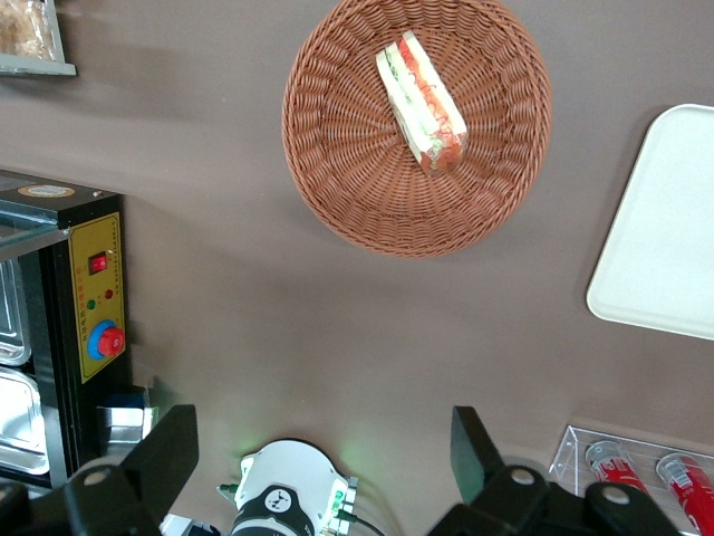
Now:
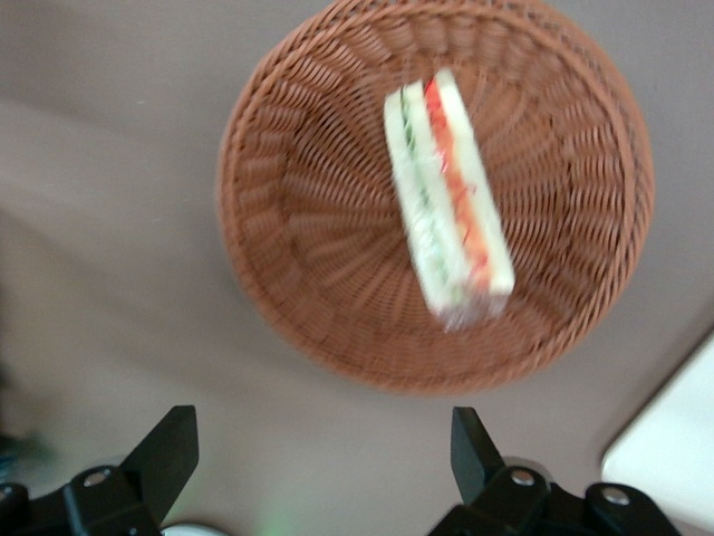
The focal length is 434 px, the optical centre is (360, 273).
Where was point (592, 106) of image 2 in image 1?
[497, 31]
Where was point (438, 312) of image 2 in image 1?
[426, 152]
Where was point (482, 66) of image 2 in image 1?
[431, 27]
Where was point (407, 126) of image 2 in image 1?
[391, 66]
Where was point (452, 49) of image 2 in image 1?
[410, 21]
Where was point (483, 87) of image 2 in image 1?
[434, 39]
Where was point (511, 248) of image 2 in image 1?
[476, 141]
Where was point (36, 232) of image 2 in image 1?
[157, 208]
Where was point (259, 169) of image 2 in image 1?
[306, 119]
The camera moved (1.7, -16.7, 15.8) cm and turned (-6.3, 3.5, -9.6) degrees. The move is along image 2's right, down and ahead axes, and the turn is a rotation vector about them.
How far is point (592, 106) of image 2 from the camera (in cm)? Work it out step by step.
Match in image 1: (497, 31)
Lens distortion: small
Corrected for the turn = (497, 31) rotated by (6.3, -3.5, 9.6) degrees = (521, -4)
Disparity in y = -4 − 106 = -110 px
Pixels from centre = -4 − 273 = -277 px
Depth = (focal length × move down − pixels from centre × move ahead) ÷ disparity = (434 × (-16.7) − (-277) × 15.8) ÷ (-110) = (-7247.8 − (-4376.6)) ÷ (-110) = -2871.2 ÷ (-110) = 26.1 cm
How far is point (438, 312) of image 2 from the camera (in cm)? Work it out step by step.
Match in image 1: (426, 152)
Lens distortion: small
Corrected for the turn = (426, 152) rotated by (6.3, -3.5, 9.6) degrees = (425, 111)
Disparity in y = 111 − 312 = -201 px
Pixels from centre = 111 − 273 = -162 px
Depth = (focal length × move down − pixels from centre × move ahead) ÷ disparity = (434 × (-16.7) − (-162) × 15.8) ÷ (-201) = (-7247.8 − (-2559.6)) ÷ (-201) = -4688.2 ÷ (-201) = 23.3 cm
